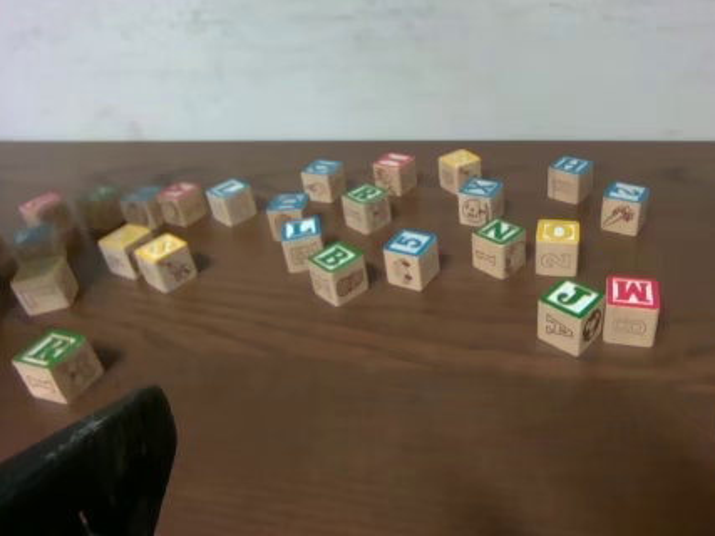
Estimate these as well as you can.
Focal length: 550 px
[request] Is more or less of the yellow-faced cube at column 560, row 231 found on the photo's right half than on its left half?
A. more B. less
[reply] A.
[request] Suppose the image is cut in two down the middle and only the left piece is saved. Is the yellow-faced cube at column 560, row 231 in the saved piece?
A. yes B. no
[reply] B.
